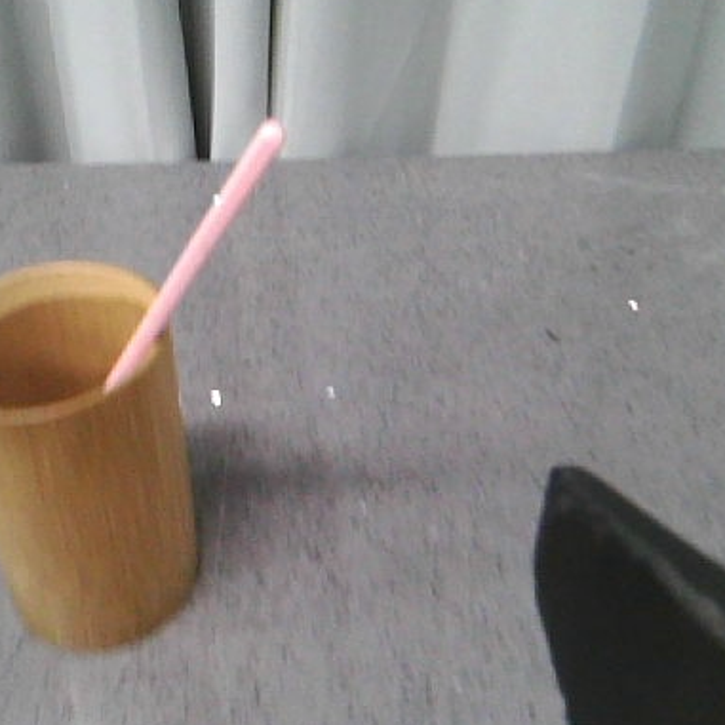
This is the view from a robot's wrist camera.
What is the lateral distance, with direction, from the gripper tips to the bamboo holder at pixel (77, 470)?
Measured left/right from the fingertips, the bamboo holder at pixel (77, 470) sits 6.0 cm to the left.
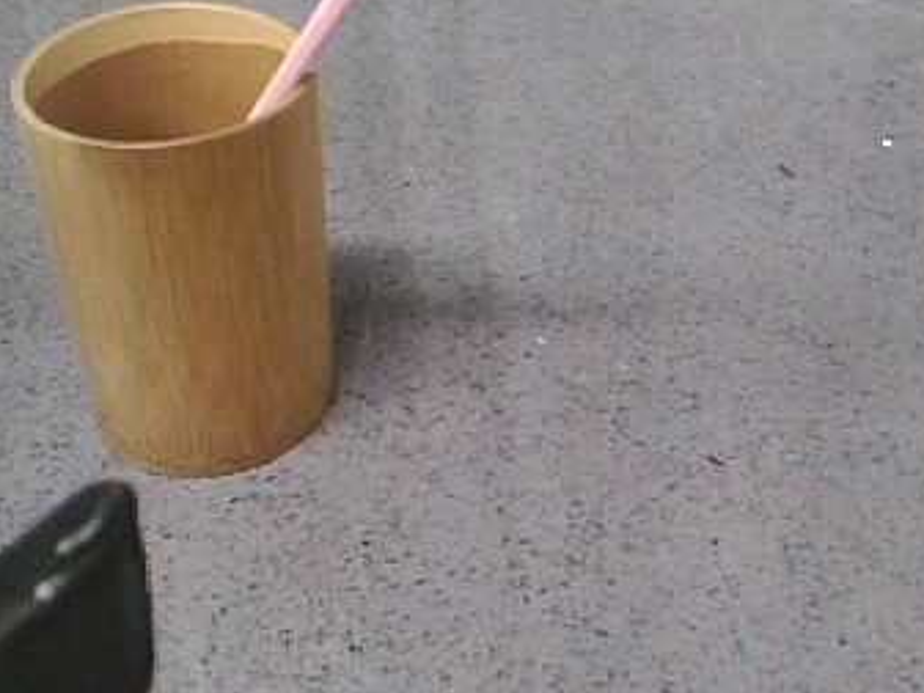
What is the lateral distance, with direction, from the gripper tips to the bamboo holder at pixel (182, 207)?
Measured left/right from the fingertips, the bamboo holder at pixel (182, 207) sits 10.4 cm to the left.
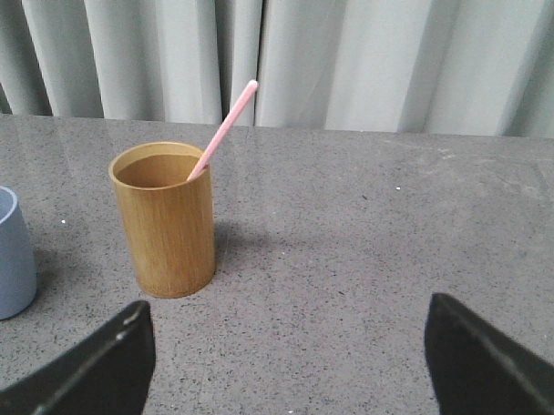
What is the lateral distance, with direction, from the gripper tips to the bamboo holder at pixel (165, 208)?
Measured left/right from the fingertips, the bamboo holder at pixel (165, 208) sits 10.4 cm to the left.
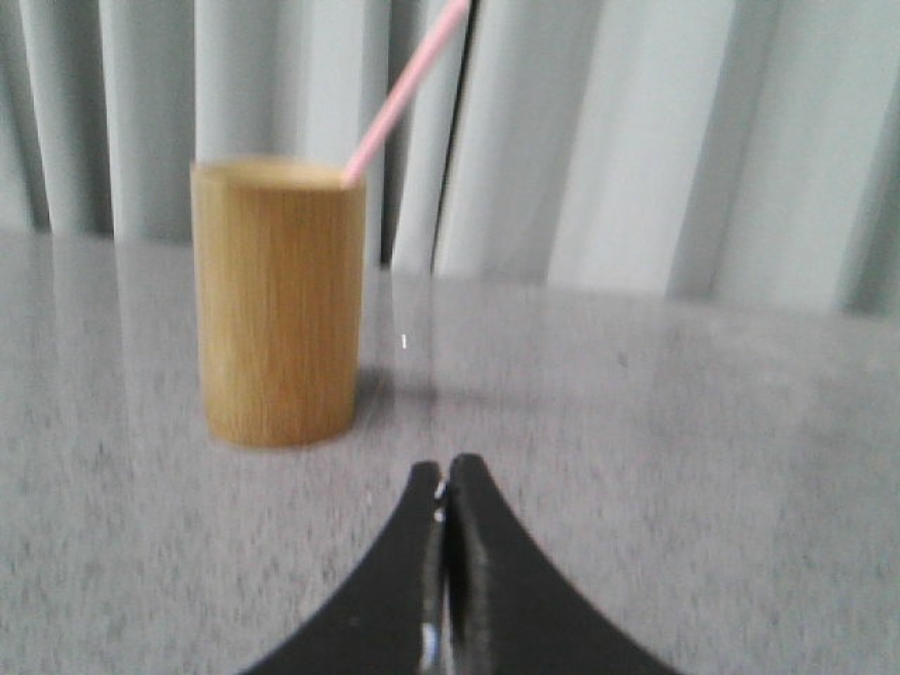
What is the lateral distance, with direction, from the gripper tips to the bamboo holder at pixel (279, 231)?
Measured left/right from the fingertips, the bamboo holder at pixel (279, 231) sits 7.8 cm to the left.
